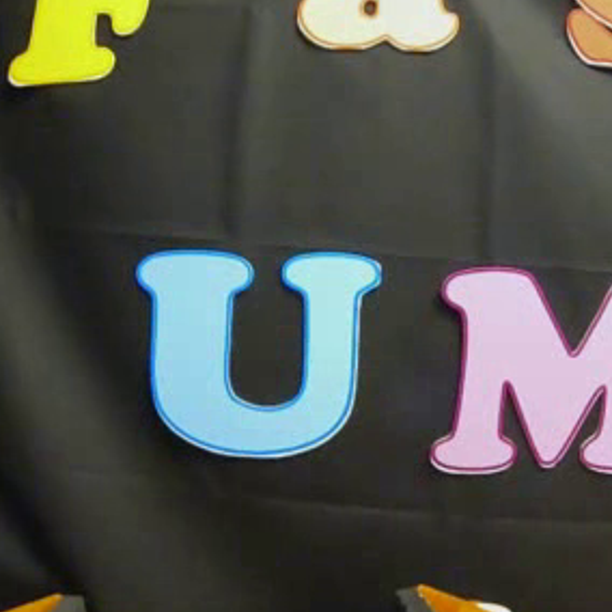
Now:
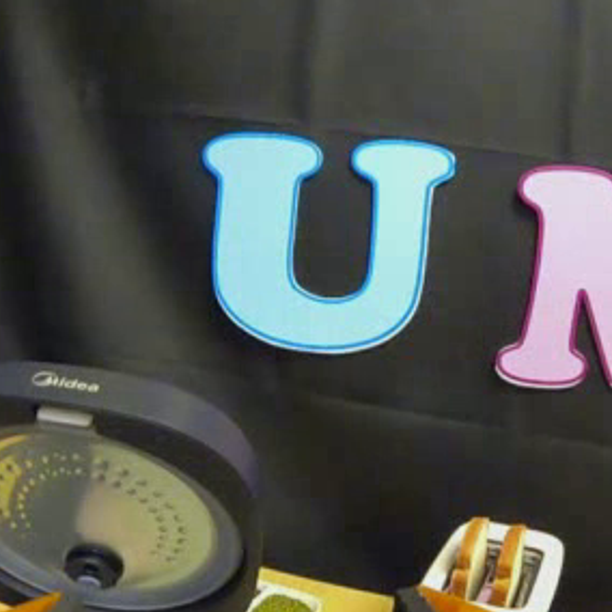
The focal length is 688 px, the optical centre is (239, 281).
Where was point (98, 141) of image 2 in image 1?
[29, 255]
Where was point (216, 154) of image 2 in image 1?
[149, 272]
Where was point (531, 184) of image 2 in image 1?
[453, 287]
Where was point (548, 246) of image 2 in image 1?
[472, 344]
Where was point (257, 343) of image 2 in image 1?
[198, 451]
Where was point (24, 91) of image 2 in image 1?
out of view
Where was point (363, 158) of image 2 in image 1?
[292, 271]
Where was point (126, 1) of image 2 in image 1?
[54, 113]
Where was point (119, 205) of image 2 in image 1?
[54, 319]
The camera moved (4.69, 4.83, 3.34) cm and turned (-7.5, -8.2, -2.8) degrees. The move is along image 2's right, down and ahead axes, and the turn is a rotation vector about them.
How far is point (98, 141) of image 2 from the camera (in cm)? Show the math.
Same point in image 1: (29, 255)
Lens distortion: too large to triangulate
Estimated depth ≈ 100.9 cm
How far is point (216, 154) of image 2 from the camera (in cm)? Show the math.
Same point in image 1: (149, 272)
Lens distortion: too large to triangulate
Estimated depth ≈ 95.0 cm
